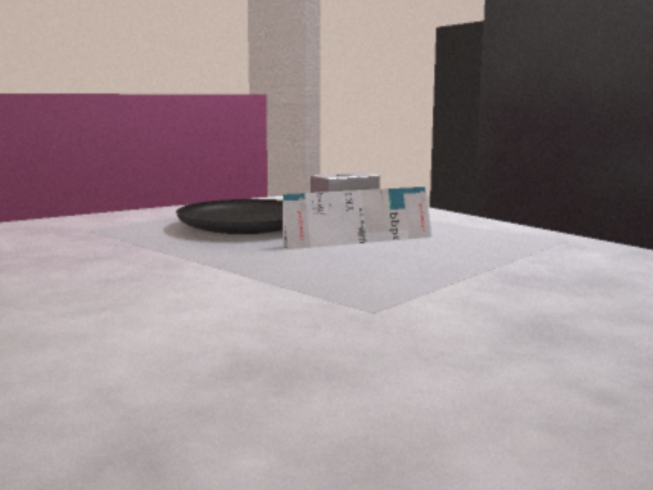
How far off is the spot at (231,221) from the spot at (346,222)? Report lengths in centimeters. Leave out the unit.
15.1
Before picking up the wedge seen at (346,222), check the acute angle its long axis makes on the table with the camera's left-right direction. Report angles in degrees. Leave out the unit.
22
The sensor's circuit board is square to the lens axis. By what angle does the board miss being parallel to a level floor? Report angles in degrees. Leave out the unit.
77
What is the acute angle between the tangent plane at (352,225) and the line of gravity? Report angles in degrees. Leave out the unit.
17
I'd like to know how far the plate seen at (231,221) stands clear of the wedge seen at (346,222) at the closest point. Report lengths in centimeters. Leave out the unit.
3.1
